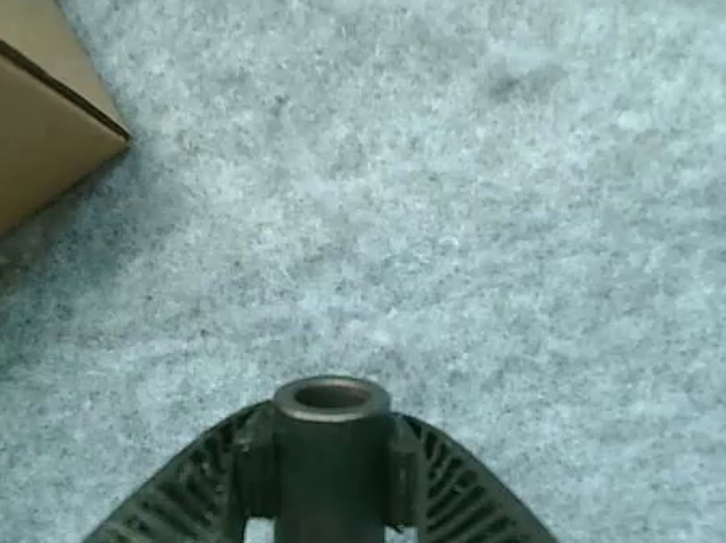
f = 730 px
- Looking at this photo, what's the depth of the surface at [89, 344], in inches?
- Roughly 6.7 in.
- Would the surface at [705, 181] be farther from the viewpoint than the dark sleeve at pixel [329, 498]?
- yep
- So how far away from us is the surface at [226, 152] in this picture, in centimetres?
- It's roughly 17.1 cm from the lens.
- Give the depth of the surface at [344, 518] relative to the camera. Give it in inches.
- I'd say 4.4 in.
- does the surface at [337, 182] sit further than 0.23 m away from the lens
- nope
